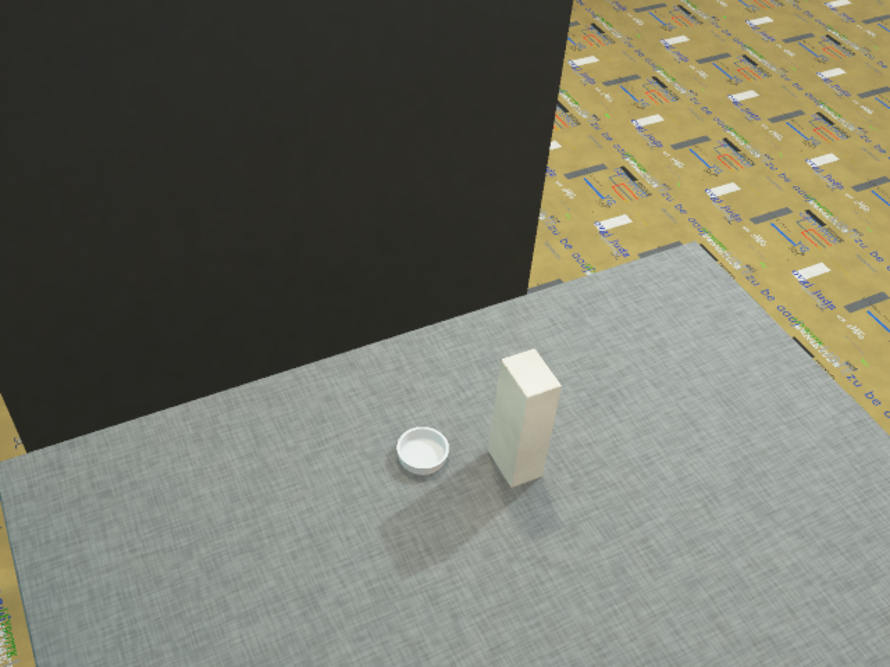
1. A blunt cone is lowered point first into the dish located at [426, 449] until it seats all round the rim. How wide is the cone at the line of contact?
4.6 cm.
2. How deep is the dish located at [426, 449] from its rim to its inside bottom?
1.1 cm.
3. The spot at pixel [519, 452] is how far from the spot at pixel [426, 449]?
10.8 cm.
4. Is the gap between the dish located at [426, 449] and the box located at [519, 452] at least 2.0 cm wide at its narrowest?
Yep.
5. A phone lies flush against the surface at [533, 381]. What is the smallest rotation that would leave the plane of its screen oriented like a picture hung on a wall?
90 deg.
